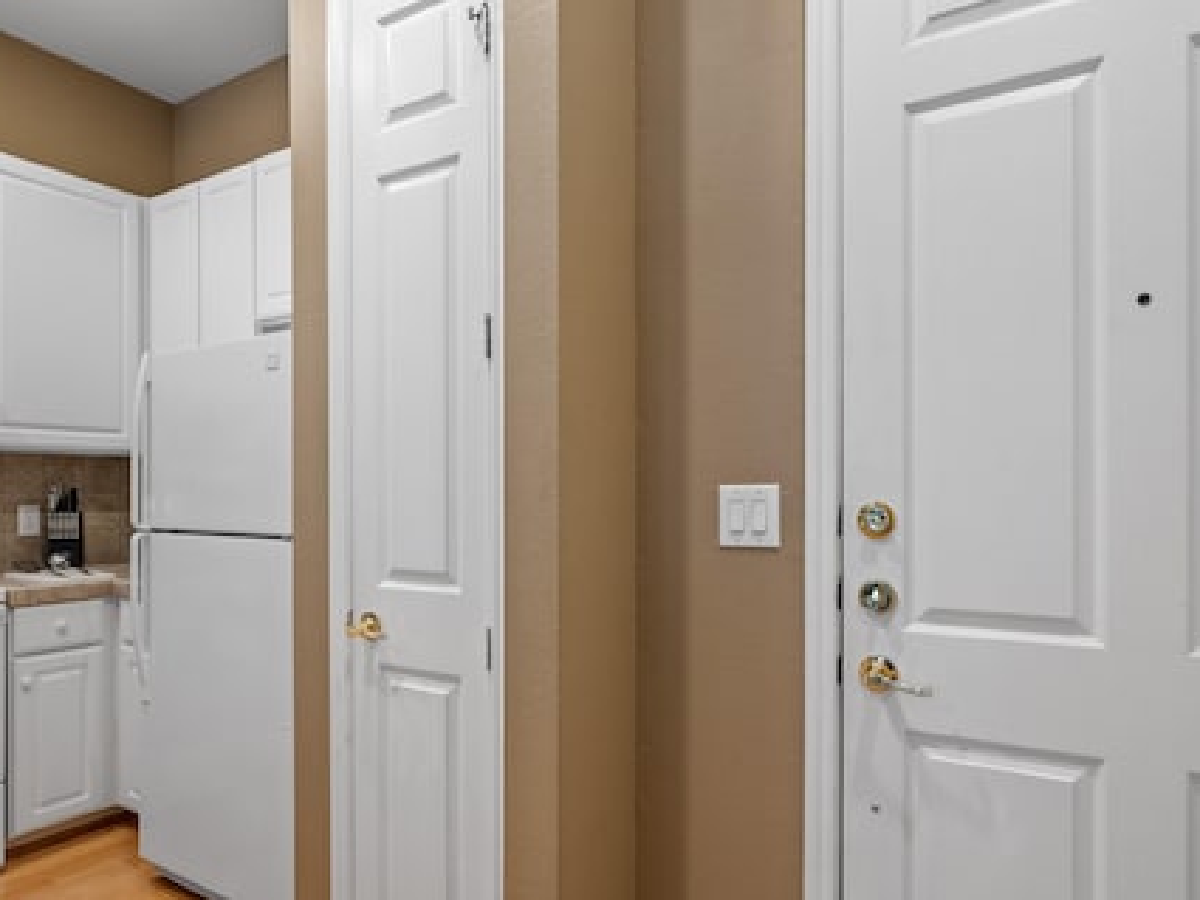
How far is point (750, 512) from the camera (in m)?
1.57
